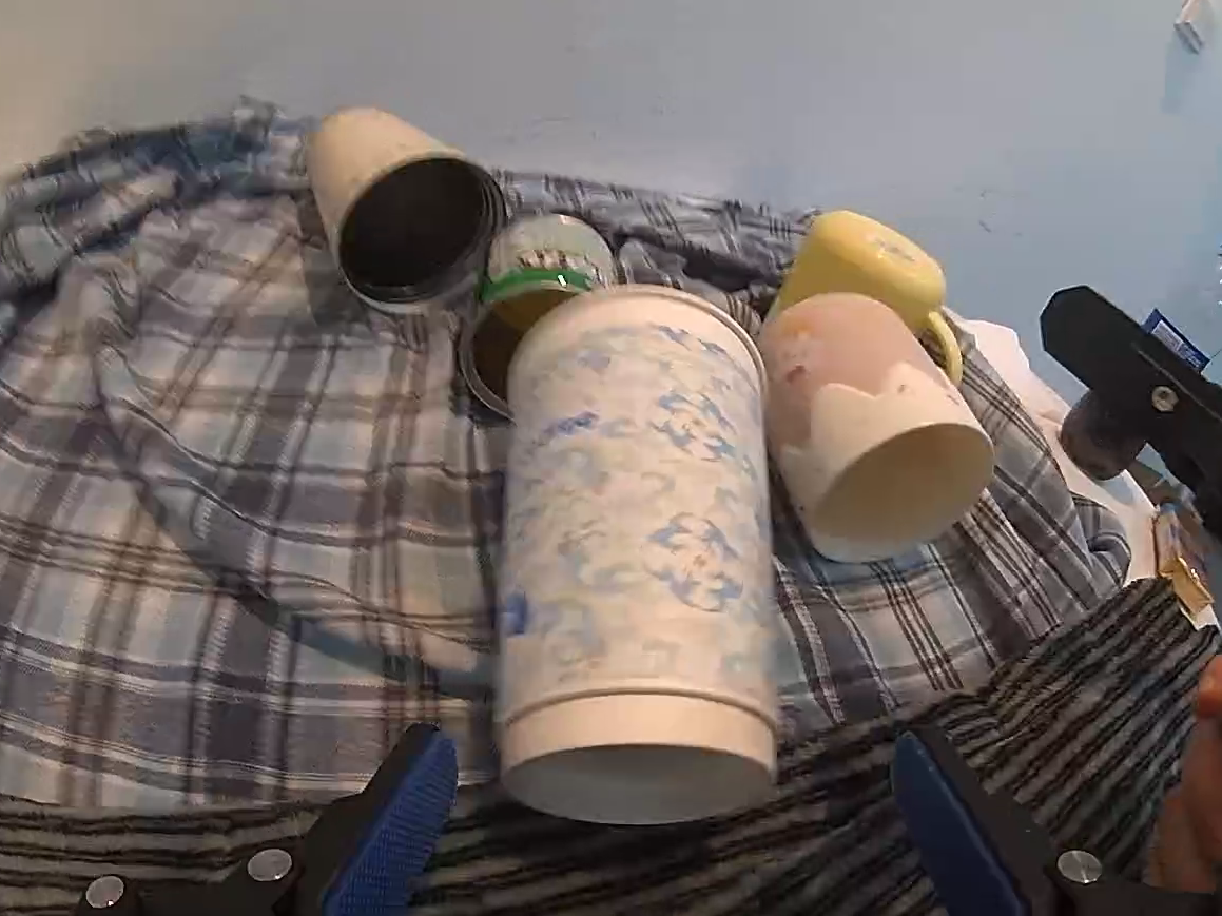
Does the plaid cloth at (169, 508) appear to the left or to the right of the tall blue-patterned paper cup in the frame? Left.
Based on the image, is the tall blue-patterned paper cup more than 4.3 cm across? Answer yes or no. Yes.
